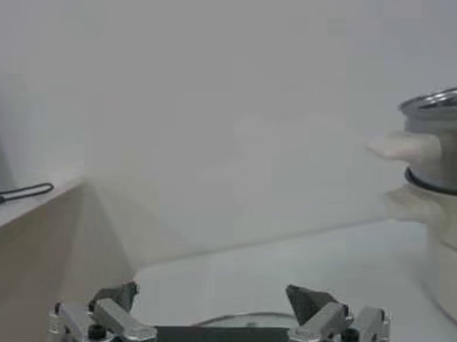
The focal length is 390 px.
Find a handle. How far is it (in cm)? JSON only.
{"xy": [404, 146], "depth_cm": 34.6}
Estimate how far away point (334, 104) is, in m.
0.657
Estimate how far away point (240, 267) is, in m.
0.648
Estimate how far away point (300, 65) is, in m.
0.651
